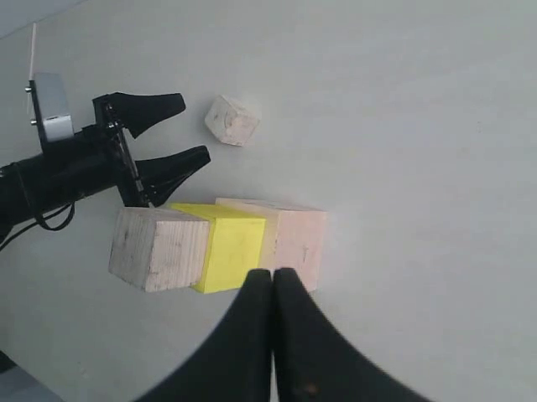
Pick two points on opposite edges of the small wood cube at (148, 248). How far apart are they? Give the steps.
True size ≈ 7.1 cm
Edges: (112, 243), (204, 258)
Size in the image = √((204 − 112)² + (258 − 243)²) = 93 px
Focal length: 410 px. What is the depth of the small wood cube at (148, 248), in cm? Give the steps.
Depth = focal length × true size ÷ size in the image = 410 × 7.1 ÷ 93 = 31.3 cm
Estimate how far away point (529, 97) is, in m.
0.324
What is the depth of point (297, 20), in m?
0.468
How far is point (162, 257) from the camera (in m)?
0.298
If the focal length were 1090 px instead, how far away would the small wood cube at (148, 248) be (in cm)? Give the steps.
Depth = focal length × true size ÷ size in the image = 1090 × 7.1 ÷ 93 = 83.2 cm
